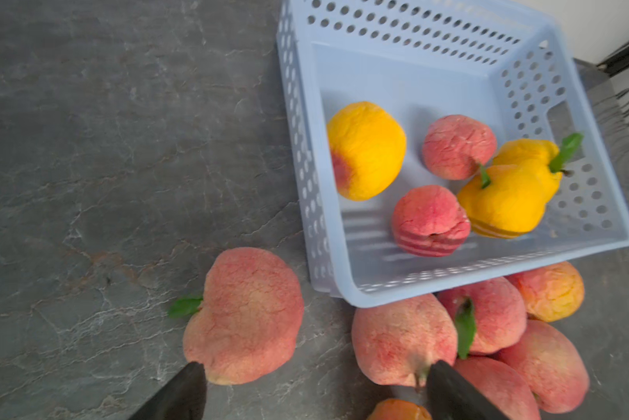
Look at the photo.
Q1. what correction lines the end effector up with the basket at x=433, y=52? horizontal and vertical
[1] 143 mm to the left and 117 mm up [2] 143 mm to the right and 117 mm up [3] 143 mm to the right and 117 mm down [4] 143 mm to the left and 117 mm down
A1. 2

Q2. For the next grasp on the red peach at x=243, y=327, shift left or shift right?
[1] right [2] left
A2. 2

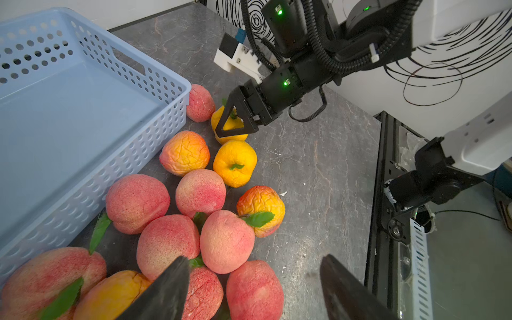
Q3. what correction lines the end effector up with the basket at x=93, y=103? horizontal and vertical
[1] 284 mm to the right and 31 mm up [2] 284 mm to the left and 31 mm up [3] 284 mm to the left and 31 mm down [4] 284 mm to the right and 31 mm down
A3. 2

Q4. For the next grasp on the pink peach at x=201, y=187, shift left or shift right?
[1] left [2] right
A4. 1

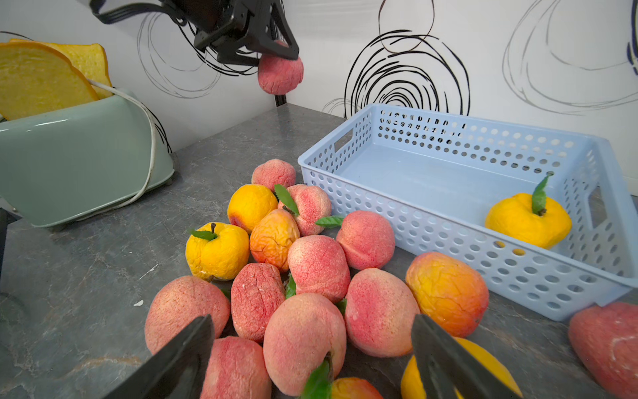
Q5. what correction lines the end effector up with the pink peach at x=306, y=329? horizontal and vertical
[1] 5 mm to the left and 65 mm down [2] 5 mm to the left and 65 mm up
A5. 1

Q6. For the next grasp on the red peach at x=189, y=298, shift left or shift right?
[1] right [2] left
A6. 2

